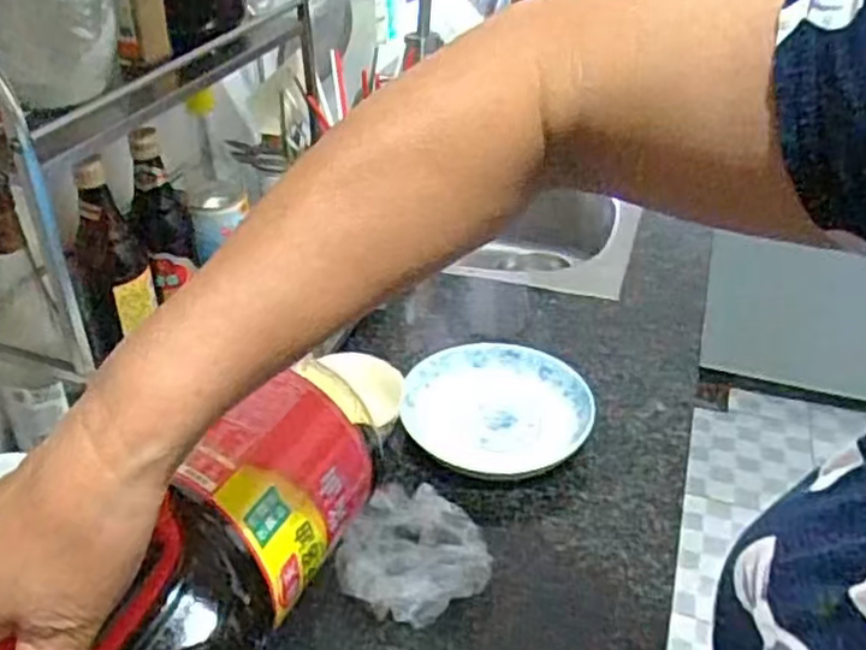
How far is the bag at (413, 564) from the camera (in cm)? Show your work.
Edge pixels: (363, 507), (480, 593)
Real span ≈ 11.2 cm
Span in the image = √((480 - 363)² + (593 - 507)²) = 145 px
Focal length ≈ 800 px
Distance from the camera = focal length × real span / span in the image = 800 × 11.2 / 145 = 61.8 cm
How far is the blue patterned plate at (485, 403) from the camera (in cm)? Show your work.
Edge pixels: (399, 411), (595, 411)
Real span ≈ 18.6 cm
Span in the image = 595 - 399 = 196 px
Distance from the camera = focal length × real span / span in the image = 800 × 18.6 / 196 = 75.9 cm
